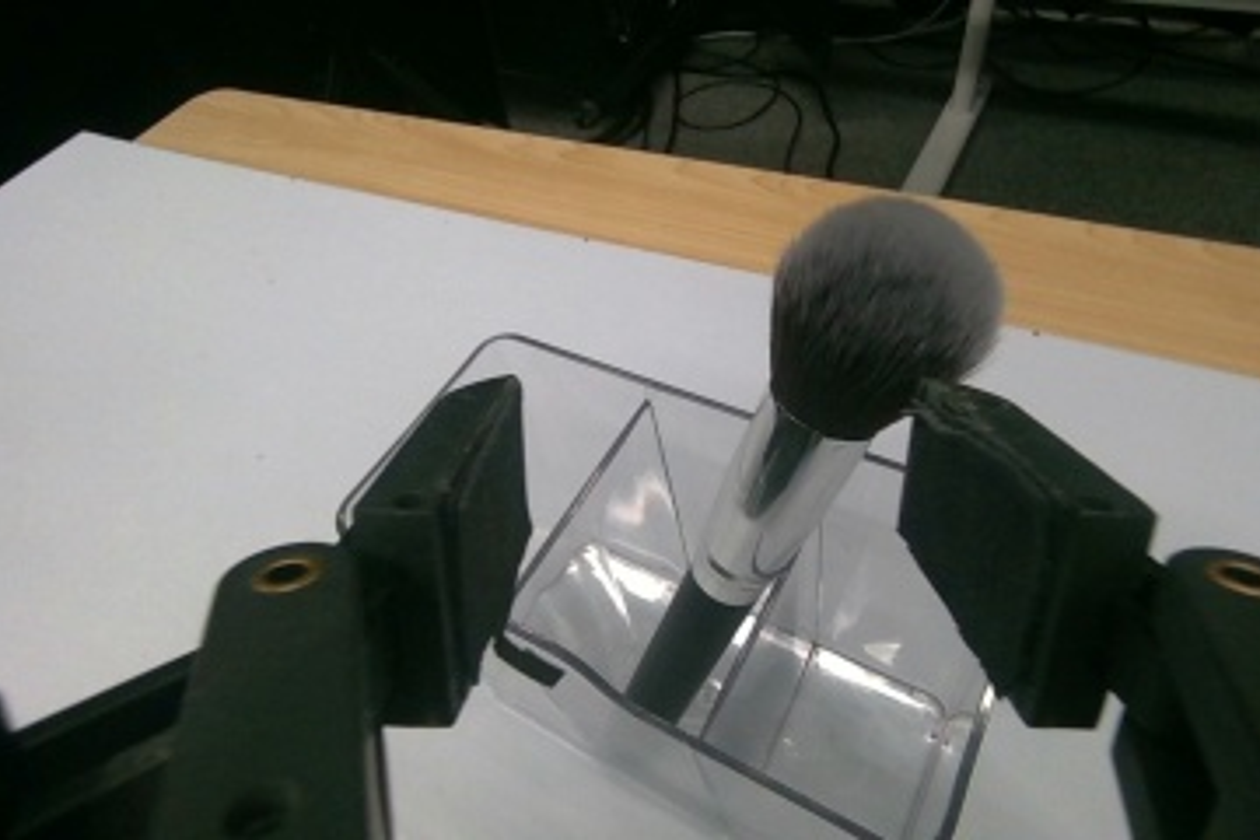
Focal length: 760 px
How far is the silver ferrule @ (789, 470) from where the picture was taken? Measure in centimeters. 13.5 cm
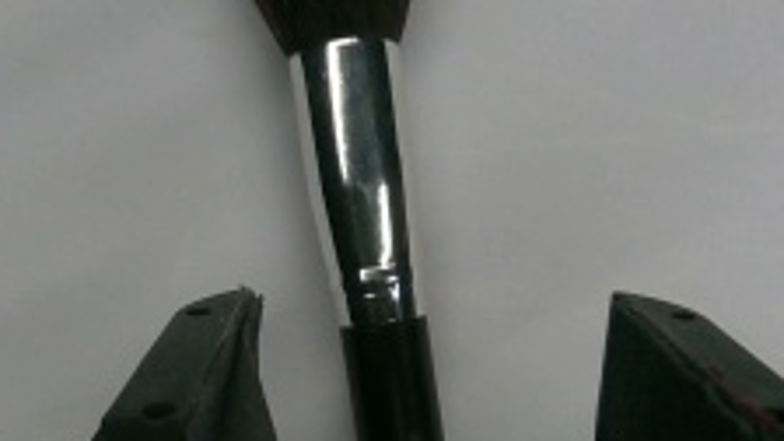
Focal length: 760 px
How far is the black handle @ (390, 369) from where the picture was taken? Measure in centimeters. 13.8 cm
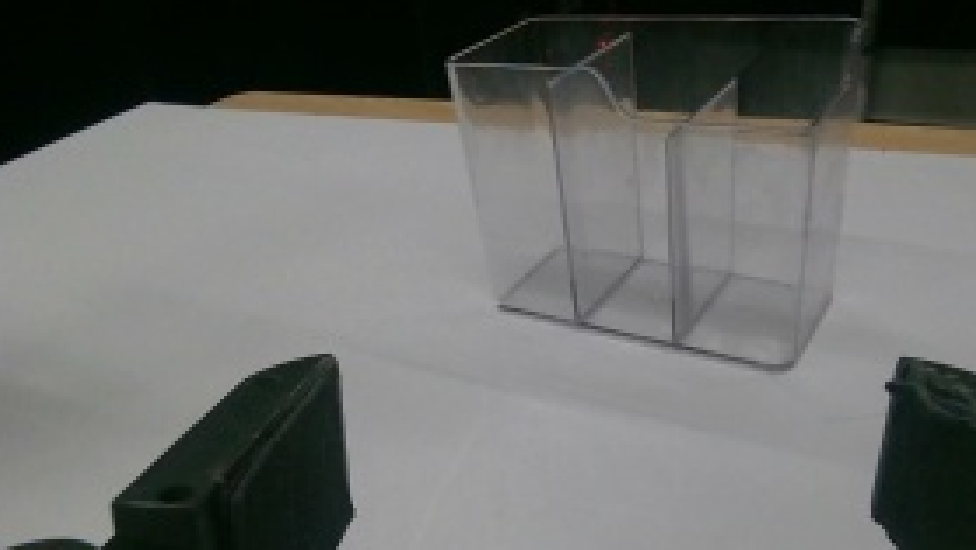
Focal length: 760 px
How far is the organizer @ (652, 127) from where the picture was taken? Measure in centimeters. 23.2 cm
